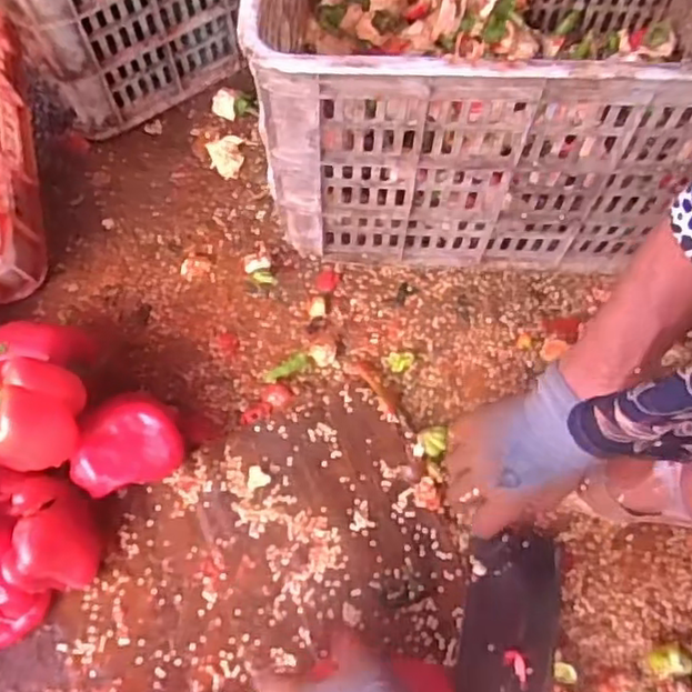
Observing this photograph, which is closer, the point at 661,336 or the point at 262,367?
the point at 661,336

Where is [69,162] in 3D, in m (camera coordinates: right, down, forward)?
(-0.335, -0.223, 0.849)

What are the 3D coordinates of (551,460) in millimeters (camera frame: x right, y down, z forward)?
(154, 84, 545)

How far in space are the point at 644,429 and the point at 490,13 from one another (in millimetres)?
576

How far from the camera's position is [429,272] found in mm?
764

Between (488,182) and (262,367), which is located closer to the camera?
(488,182)

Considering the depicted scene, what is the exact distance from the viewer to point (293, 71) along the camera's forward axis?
0.49 m

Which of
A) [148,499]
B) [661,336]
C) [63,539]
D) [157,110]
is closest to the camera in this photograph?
[661,336]

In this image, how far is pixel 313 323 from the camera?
0.74m

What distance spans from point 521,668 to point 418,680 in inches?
4.14

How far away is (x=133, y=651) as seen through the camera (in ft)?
2.01

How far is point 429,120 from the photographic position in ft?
1.79

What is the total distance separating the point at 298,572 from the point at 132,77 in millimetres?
569

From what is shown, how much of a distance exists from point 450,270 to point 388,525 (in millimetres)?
275

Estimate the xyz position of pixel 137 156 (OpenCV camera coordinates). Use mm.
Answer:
(-253, -231, 848)

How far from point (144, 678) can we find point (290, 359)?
0.30m

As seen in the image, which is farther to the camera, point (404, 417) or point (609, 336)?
point (404, 417)

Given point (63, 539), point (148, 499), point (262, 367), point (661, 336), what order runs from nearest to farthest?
point (661, 336), point (63, 539), point (148, 499), point (262, 367)

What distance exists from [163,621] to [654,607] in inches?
16.33

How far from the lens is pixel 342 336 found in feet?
2.43

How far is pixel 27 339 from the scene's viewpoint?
2.135ft

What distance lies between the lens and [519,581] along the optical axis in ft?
2.07

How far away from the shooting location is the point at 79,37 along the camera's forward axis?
71.8cm
